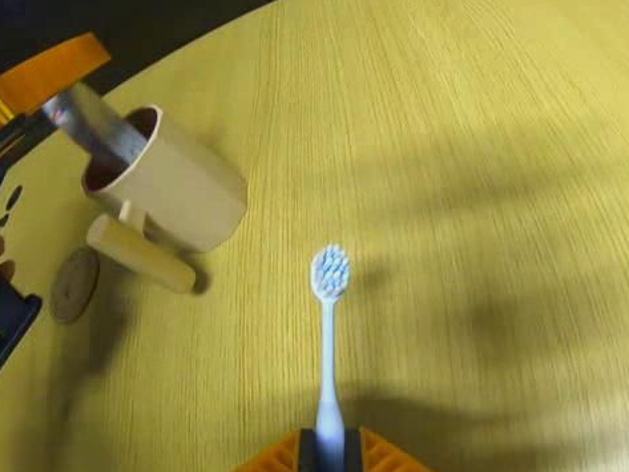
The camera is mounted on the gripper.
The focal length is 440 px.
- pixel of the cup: (172, 181)
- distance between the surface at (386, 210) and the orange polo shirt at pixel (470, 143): no orange polo shirt visible
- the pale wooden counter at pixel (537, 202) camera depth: 21 cm
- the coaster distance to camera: 38 cm
